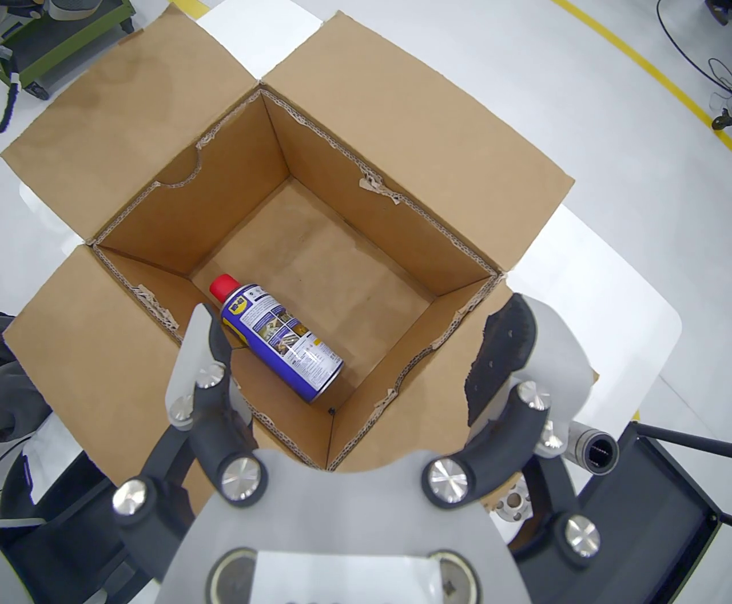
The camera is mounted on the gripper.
Where along the depth axis is pixel (520, 38), counting from the camera (inches)? A rough figure will do. Return JSON. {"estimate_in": 51}
Depth estimate for pixel (596, 117), please. Report lengths in inches. A rough figure will do. Return JSON. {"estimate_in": 49}
Estimate how far from the lens pixel (150, 255) is. Report lengths in inches. A rough figure will do. Return JSON. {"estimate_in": 12}
Can you tell me whether pixel (169, 444) or pixel (199, 136) is closer to the camera? Return JSON. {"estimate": "pixel (169, 444)"}
please estimate depth for pixel (576, 42)
Report lengths in inches. A rough figure will do. Return JSON. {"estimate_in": 52}
Tell me how far into the scene pixel (438, 287) sits, measured from the camera. Report lengths in inches. A rough figure will do. Return JSON. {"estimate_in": 14}
How distant is pixel (520, 38) from pixel (150, 255) (inches)? A rough figure will do. Return JSON. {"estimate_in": 76}
Report the point-to-point distance between pixel (438, 287) and pixel (199, 136). Report lengths in inches. A rough figure will do. Return JSON. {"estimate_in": 13}
